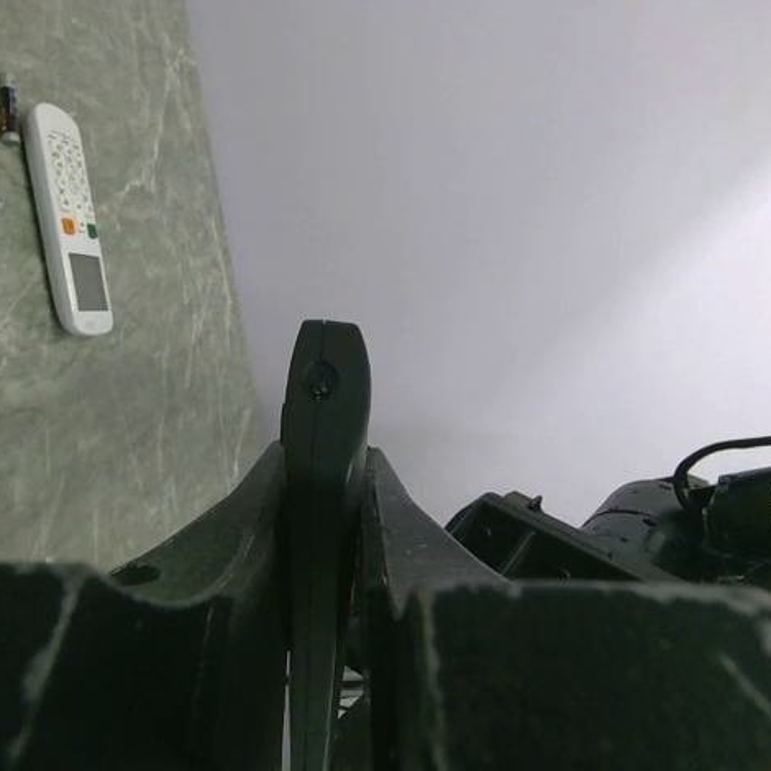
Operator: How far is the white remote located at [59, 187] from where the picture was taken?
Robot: Somewhere near 39.1 cm.
